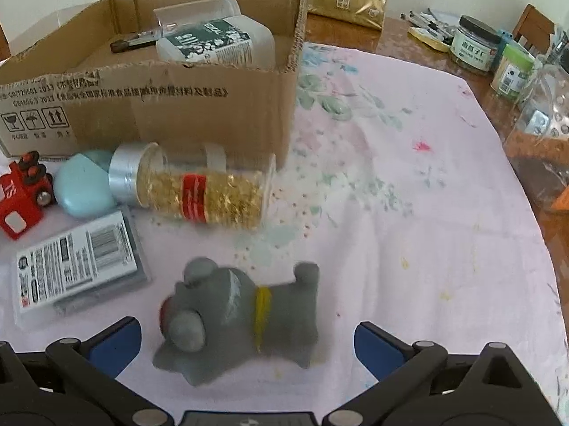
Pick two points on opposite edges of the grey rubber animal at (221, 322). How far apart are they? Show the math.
Physical size: about 6.6 cm
Endpoints: (160, 319), (316, 327)
Size in pixels = sqrt((316 - 160)^2 + (327 - 319)^2) = 156 px
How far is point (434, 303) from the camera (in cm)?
17.1
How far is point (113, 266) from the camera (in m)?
0.17
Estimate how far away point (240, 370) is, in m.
0.15
